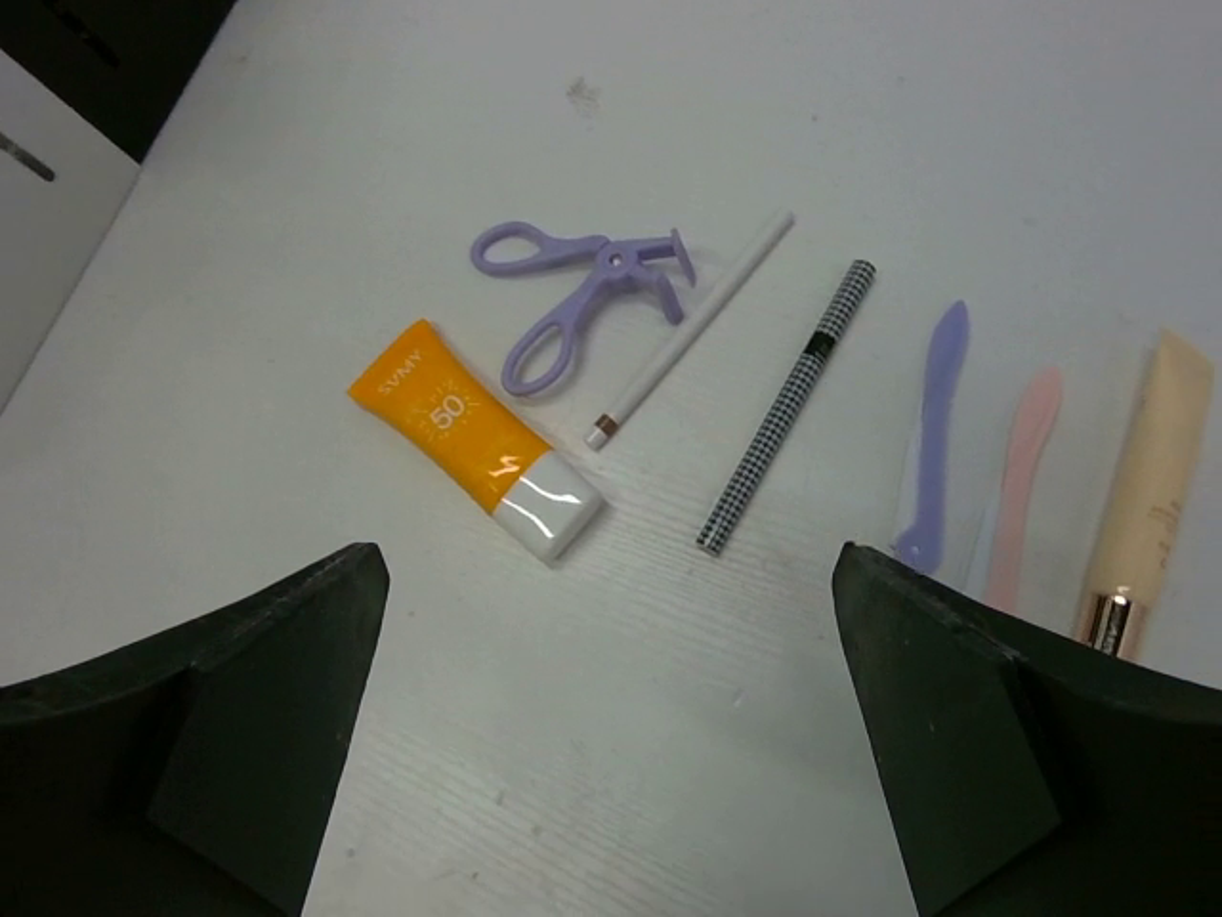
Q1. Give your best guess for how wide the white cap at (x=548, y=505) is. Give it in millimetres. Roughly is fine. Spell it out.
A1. Thirty millimetres

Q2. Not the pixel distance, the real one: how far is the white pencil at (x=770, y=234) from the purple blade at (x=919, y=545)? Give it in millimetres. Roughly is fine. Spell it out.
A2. One hundred thirty-six millimetres

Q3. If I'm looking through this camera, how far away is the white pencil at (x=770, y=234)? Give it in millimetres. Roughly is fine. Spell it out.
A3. Three hundred five millimetres

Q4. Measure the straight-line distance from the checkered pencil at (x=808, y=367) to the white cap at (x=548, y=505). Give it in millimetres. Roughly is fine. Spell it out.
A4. One hundred eleven millimetres

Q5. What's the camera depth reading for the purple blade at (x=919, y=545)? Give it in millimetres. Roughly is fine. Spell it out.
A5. Two hundred sixty-four millimetres

